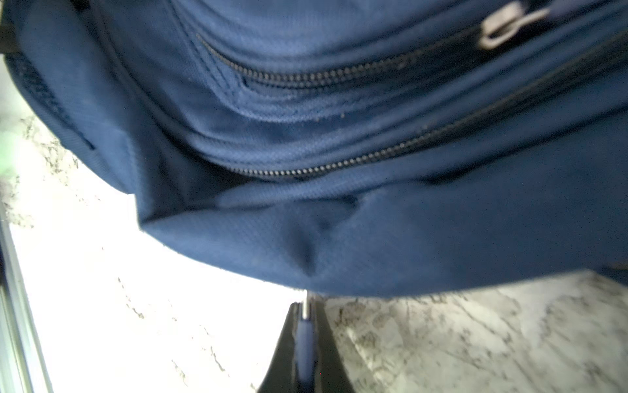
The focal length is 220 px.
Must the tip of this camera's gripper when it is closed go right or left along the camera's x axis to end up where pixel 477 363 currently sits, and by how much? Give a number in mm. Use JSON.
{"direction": "right", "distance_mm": 64}

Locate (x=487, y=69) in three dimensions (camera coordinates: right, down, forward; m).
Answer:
(0.053, -0.034, 0.065)

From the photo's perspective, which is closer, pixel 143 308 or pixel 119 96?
pixel 119 96

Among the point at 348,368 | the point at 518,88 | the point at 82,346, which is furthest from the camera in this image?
the point at 82,346

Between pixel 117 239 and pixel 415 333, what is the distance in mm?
182

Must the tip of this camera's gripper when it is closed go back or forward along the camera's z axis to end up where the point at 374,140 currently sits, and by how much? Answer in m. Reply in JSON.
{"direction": "back", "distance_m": 0.019}

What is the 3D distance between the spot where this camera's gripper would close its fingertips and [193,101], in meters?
0.101

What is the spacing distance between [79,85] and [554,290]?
20.5 centimetres

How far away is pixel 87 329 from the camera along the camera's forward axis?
146 millimetres

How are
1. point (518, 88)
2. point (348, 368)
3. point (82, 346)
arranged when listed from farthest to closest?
point (82, 346) > point (348, 368) > point (518, 88)

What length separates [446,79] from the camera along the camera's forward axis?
0.068 m

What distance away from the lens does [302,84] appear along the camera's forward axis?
0.247ft

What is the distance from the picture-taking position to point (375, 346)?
0.093 m

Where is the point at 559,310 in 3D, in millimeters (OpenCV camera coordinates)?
(91, 39, 79)

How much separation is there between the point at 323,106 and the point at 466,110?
0.046 m

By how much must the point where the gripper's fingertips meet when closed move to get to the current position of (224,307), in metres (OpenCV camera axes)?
(-0.045, 0.005, 0.021)

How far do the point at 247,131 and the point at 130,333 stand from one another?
0.142 metres

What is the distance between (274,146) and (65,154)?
19.9cm

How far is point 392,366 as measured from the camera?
90 mm

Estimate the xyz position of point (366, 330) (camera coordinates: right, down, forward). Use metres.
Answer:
(0.025, 0.055, 0.094)

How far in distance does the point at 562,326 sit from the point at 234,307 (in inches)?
5.30

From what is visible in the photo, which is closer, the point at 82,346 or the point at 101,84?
the point at 101,84

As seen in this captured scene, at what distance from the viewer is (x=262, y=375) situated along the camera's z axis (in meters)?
0.104

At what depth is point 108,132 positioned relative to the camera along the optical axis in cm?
9.6

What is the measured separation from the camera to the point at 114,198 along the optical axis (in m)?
0.152

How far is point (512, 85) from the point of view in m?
0.065
